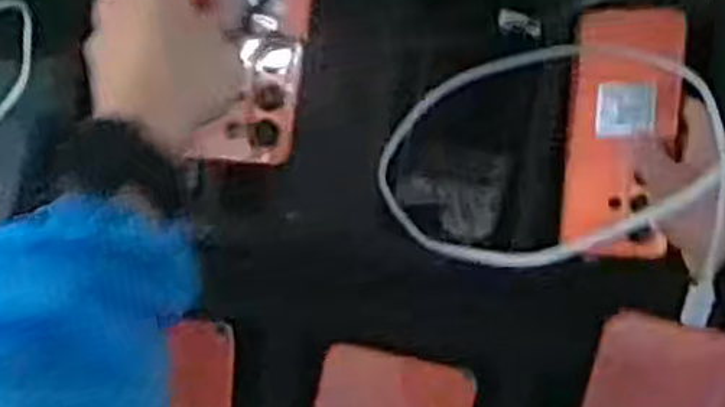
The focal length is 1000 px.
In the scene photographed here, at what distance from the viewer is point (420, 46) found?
0.736 metres

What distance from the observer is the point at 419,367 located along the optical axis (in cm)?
49.0

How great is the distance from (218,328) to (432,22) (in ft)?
1.074

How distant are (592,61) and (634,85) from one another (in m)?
0.034

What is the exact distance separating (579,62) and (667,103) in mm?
69

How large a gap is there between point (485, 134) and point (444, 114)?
0.034m

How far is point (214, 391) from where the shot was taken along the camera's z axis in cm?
49.9

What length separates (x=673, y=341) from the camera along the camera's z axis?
0.454 m

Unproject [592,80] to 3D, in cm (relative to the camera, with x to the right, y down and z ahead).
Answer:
(16.1, -8.5, 71.6)

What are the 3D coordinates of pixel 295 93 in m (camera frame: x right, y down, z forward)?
(-0.036, -0.059, 0.550)

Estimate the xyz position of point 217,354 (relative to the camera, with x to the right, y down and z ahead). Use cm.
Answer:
(-7.3, 7.6, 49.7)

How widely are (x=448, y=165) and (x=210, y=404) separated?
11.65 inches

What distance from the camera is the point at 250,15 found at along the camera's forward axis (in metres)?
0.531

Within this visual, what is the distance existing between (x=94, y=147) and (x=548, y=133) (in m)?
0.395

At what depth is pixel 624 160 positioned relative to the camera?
0.707m

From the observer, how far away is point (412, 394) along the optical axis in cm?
48.9

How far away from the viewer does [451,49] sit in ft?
2.421

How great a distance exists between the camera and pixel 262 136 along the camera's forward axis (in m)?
0.547

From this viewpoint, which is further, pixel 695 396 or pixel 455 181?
pixel 455 181
